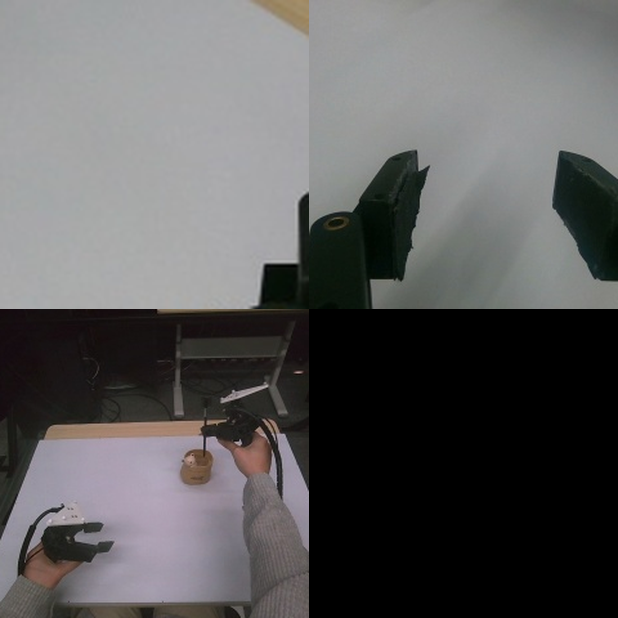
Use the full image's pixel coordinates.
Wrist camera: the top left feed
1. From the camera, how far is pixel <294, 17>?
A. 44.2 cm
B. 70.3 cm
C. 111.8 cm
A
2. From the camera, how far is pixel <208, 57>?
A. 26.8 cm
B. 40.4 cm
B
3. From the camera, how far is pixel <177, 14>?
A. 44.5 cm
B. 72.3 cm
A
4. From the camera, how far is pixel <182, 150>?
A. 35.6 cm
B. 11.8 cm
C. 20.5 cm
A
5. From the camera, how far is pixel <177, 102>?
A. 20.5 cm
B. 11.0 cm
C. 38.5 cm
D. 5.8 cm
C
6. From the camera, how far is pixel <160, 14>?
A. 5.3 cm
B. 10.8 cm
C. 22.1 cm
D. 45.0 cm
D
